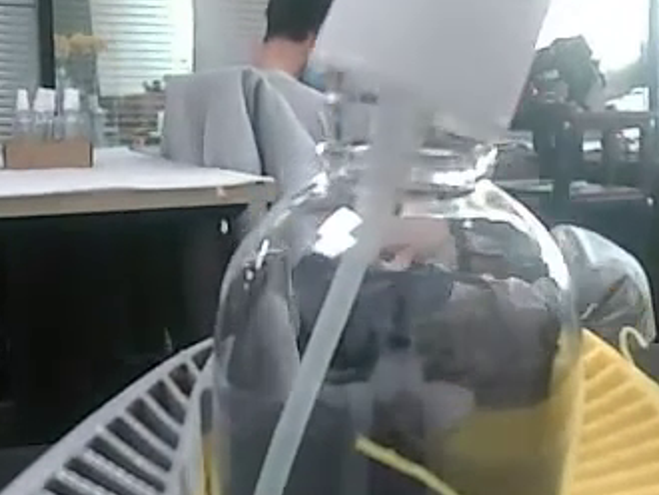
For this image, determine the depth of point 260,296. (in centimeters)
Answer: Around 10.2 centimeters.
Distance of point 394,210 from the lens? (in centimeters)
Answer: That's 9.8 centimeters.
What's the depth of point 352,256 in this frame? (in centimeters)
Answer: The camera is 9.8 centimeters from point 352,256.
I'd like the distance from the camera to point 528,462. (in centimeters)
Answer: I'd say 9.9 centimeters.
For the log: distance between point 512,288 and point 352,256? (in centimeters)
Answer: ~1.8 centimeters
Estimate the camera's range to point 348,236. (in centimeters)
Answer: 9.9 centimeters or so.
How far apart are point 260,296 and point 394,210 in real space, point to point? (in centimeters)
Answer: ~1.8 centimeters
